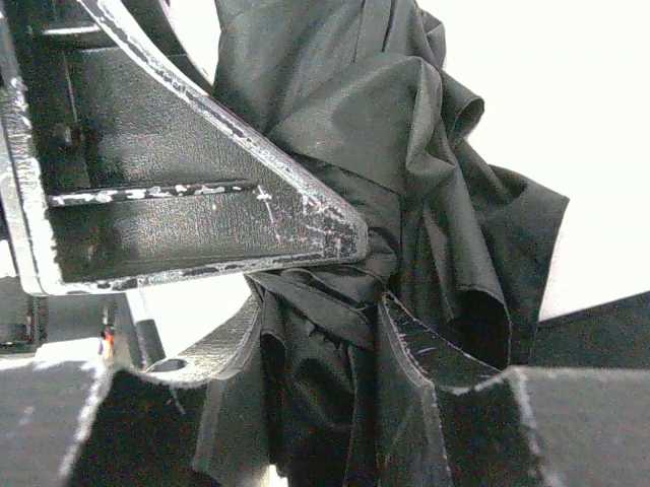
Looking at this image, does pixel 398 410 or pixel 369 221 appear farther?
pixel 369 221

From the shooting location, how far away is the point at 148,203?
98 mm

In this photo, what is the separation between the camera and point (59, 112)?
92 millimetres

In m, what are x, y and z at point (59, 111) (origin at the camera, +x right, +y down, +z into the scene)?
(-0.063, -0.032, 0.092)

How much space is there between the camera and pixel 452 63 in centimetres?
12.8

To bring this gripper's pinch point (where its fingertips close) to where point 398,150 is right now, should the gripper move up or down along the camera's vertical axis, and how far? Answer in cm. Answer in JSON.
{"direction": "up", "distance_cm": 4.6}

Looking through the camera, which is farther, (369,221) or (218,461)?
(369,221)

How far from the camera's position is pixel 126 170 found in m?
0.100

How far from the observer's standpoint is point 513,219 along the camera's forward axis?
0.117 meters

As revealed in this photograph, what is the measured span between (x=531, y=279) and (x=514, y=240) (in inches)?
0.48

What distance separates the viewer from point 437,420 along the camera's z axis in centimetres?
5.6

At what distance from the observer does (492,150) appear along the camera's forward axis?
120 mm

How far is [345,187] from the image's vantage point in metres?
0.119

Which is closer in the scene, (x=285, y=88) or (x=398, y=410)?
(x=398, y=410)

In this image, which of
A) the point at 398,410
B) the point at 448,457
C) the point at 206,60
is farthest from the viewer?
the point at 206,60

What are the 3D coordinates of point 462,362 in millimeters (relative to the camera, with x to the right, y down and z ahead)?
(26, 23, 77)

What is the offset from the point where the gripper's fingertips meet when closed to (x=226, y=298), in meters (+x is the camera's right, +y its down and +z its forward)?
(-0.063, 0.016, 0.101)

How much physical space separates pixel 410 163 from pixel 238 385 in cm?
8.2

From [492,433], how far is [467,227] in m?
0.081

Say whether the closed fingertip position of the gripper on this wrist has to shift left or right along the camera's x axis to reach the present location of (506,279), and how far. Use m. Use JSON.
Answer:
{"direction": "right", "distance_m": 0.054}

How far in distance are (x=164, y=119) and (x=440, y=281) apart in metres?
0.090

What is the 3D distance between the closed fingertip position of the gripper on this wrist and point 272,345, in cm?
4.2

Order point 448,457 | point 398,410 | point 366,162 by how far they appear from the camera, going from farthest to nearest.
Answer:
point 366,162, point 398,410, point 448,457

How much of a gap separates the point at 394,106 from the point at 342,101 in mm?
18

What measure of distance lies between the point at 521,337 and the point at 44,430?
4.58 inches

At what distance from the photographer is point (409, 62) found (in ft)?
0.392

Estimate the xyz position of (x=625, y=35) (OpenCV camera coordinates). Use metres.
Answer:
(0.070, -0.050, 0.094)
